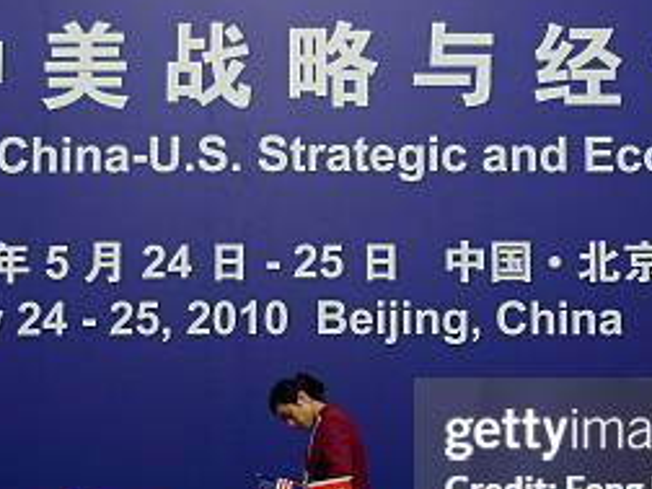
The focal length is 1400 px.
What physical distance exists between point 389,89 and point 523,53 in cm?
59

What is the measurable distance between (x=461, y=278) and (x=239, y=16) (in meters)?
1.44

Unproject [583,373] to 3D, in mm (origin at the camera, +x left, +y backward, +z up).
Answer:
(-1051, -5743, -530)

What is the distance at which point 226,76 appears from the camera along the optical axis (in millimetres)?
5856

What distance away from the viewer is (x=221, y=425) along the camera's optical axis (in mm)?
5744

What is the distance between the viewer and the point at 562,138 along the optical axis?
5883mm

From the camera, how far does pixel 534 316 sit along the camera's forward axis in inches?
227

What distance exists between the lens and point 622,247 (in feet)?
19.1

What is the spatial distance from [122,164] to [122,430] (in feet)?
3.64

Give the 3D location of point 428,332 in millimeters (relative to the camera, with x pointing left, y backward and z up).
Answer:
(-419, -5751, -363)

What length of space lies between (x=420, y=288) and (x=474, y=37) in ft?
3.54

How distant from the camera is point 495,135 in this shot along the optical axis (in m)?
5.87

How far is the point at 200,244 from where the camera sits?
19.0 ft

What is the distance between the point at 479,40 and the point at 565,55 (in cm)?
36

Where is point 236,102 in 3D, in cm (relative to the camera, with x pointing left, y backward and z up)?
(37, -585, 59)

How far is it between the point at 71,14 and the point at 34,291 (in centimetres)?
118

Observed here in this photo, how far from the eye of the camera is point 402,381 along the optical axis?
5.73 meters

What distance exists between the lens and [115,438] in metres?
5.73
